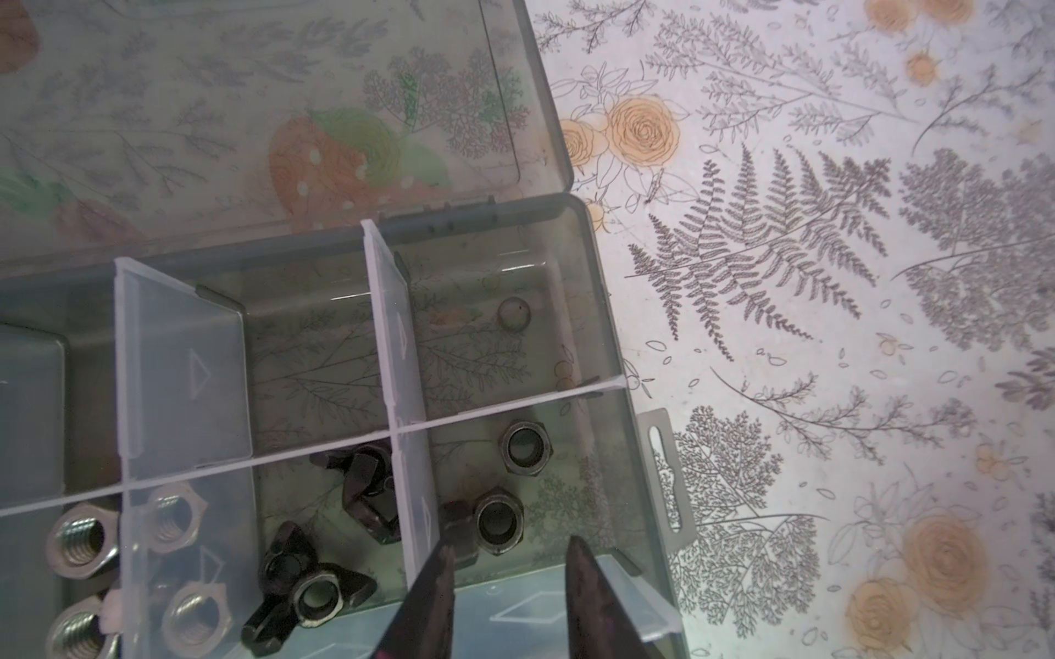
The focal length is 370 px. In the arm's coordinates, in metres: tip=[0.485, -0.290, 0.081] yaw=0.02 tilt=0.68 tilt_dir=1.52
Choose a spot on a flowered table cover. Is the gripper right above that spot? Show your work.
Flowered table cover: pixel (815, 170)
Going straight down, the gripper lands at: (500, 509)
Offset right in the picture ≈ 0.169 m
Offset up in the picture ≈ 0.158 m
Picture right, in the arm's axes = (cos(yaw), sin(yaw)) = (cos(0.02), sin(0.02)) = (1.000, 0.020)
Picture up, in the arm's axes = (-sin(yaw), cos(yaw)) = (-0.020, 1.000)
Move = offset right × picture right + offset up × picture up = 0.169 × (1.000, 0.020) + 0.158 × (-0.020, 1.000) = (0.166, 0.161) m
Goal = tip + move = (0.485, -0.290) + (0.166, 0.161) = (0.651, -0.129) m
Length of the move = √(0.166² + 0.161²) = 0.231 m
Lined up (within 0.02 m)? 0.231 ≥ 0.02, so no
